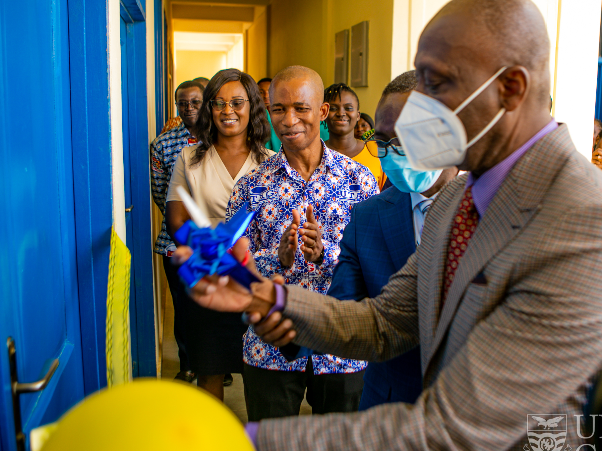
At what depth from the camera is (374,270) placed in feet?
5.81

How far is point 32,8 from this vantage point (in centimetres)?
139

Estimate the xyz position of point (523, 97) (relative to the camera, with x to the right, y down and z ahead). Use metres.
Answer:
(0.44, -0.25, 1.07)

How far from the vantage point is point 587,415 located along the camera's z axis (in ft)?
2.99

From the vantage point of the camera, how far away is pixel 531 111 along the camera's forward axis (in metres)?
1.10

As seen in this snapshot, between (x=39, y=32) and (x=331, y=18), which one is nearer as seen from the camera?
(x=39, y=32)

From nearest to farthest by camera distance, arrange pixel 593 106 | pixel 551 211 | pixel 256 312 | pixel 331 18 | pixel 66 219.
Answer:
pixel 551 211 < pixel 256 312 < pixel 66 219 < pixel 593 106 < pixel 331 18

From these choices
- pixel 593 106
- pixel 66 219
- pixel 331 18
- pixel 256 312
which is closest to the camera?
pixel 256 312

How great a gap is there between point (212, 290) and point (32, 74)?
0.66m

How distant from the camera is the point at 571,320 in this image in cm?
91

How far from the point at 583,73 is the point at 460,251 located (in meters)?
3.36

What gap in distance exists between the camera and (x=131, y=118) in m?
3.61

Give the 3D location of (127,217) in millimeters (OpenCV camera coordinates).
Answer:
(-1007, -49, 3452)

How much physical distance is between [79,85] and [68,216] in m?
0.39

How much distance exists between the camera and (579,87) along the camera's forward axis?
3.93m

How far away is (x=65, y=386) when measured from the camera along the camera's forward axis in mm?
1630

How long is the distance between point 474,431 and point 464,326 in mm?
220

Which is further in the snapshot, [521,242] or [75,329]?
[75,329]

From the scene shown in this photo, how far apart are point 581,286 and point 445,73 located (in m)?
0.47

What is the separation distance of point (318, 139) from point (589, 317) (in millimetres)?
1684

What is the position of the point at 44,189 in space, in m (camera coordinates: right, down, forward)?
(-0.62, -0.09, 1.46)

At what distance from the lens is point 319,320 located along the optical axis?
1.37 metres
